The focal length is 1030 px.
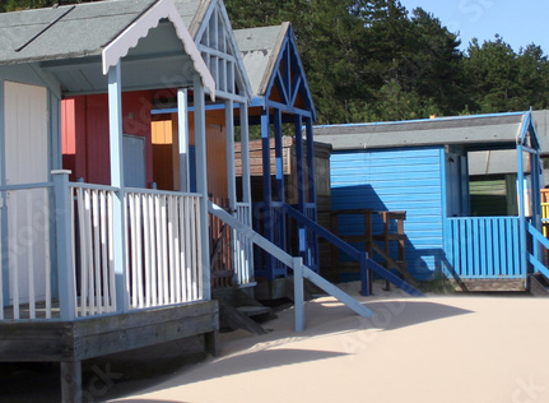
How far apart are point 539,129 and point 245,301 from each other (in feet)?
61.6

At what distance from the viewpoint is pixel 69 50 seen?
955cm

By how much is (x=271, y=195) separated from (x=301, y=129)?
140 centimetres

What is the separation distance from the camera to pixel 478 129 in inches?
793

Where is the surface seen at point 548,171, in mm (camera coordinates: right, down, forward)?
(12485, -1358, 46633)

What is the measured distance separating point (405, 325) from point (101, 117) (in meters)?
5.05

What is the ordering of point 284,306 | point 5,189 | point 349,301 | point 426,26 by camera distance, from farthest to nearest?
point 426,26 > point 284,306 > point 349,301 > point 5,189

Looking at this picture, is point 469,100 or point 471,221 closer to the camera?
point 471,221

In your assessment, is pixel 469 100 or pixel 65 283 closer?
pixel 65 283

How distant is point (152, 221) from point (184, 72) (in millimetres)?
2298

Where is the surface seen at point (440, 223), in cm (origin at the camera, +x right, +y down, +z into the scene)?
(318, 42, 1980)

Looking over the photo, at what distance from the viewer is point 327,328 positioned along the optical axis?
13.5m

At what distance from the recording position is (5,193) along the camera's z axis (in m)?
9.16

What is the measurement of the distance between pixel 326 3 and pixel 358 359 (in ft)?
144

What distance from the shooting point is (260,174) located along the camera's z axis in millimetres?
18994

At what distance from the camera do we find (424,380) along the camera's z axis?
9946 mm

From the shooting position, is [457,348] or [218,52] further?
[218,52]

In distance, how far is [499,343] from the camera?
12158 millimetres

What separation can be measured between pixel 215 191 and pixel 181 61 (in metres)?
6.67

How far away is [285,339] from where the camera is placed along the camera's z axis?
41.1 ft

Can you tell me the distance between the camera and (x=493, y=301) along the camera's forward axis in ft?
56.5

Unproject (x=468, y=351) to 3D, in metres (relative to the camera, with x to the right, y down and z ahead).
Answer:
(2.15, 1.65, 11.56)

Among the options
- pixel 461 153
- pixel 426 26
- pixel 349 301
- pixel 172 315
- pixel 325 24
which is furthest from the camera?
pixel 426 26
